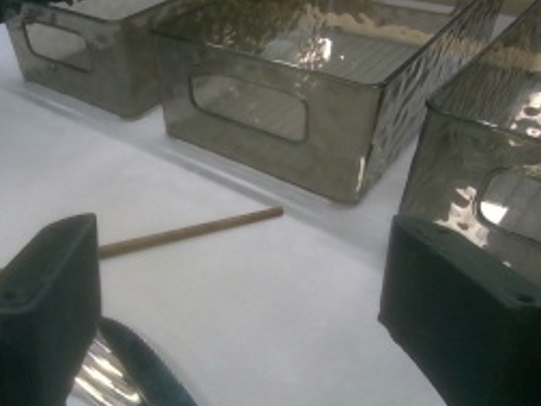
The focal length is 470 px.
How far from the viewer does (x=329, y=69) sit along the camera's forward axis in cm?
42.1

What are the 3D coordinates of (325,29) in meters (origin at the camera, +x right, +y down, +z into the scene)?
(0.052, -0.175, 0.486)

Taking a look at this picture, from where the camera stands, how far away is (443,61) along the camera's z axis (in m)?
0.311

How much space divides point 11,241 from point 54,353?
21.6 cm

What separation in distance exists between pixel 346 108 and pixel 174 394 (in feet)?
0.514

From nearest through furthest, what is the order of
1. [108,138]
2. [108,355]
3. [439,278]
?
1. [439,278]
2. [108,355]
3. [108,138]

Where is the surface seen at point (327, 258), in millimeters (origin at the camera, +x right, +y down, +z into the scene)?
(28, 29, 249)

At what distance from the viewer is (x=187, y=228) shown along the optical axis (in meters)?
0.260

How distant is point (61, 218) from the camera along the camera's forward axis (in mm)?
264

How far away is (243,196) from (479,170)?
0.127m

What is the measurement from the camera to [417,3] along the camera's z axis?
0.455 meters

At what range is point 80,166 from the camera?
0.998 ft

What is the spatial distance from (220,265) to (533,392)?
0.588 ft

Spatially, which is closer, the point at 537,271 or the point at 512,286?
the point at 512,286

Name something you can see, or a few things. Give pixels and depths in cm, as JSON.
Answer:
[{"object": "knife blade", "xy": [168, 400], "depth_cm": 17.1}, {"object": "fork", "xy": [104, 379], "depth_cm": 18.6}]

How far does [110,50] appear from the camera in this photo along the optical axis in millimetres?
315

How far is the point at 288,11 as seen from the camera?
1.432 ft

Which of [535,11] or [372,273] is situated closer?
[372,273]
